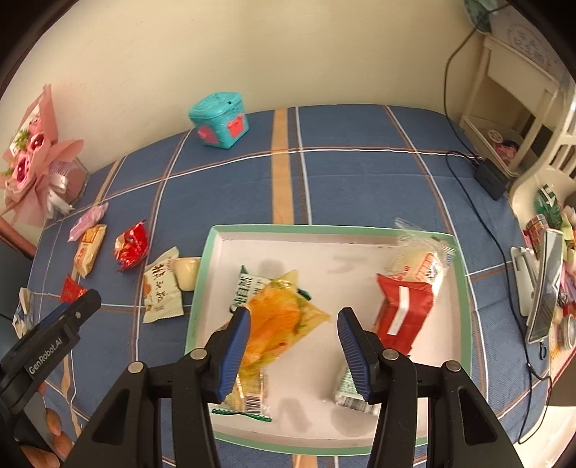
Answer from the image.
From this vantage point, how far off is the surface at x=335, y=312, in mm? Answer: approx. 219 mm
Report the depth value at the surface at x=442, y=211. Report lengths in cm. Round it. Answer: approx. 26 cm
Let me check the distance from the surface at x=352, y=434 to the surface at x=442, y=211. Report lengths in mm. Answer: approx. 302 mm
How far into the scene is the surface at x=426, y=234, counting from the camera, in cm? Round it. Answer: approx. 19 cm
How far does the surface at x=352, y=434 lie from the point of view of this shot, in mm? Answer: approx. 163 mm
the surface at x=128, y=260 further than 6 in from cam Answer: yes
